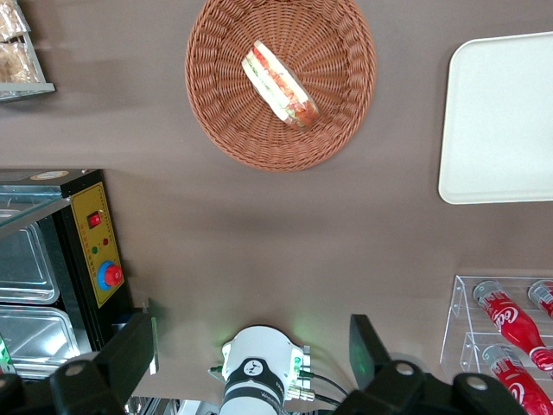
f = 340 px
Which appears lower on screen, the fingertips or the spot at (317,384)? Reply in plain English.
In the camera image, the spot at (317,384) appears lower than the fingertips.
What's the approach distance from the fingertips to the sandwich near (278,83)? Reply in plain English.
It's 345 millimetres.
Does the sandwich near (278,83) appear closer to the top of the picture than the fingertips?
Yes.
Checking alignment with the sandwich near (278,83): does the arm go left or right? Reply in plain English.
My answer: right.
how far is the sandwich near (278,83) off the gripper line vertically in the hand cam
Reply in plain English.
Offset is 180 millimetres up.
